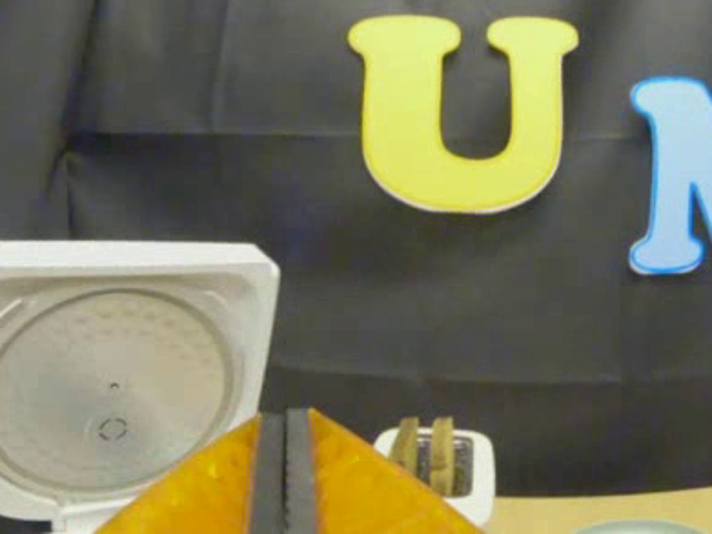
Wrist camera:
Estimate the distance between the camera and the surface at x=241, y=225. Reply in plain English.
The distance between the lens and the surface at x=241, y=225 is 89.7 cm.
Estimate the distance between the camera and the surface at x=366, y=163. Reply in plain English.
The distance between the lens and the surface at x=366, y=163 is 83.9 cm.
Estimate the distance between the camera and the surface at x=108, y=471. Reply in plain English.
The distance between the lens and the surface at x=108, y=471 is 41.2 cm.
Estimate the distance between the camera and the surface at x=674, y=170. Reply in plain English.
The distance between the lens and the surface at x=674, y=170 is 74.3 cm.
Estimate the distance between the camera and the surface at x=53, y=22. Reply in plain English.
The distance between the lens and the surface at x=53, y=22 is 87.4 cm.
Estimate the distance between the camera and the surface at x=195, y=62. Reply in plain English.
The distance between the lens and the surface at x=195, y=62 is 91.2 cm.
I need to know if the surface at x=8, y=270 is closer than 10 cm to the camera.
No.
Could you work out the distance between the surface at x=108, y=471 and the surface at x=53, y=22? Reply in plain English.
The segment joining the surface at x=108, y=471 and the surface at x=53, y=22 has a length of 90.8 cm.
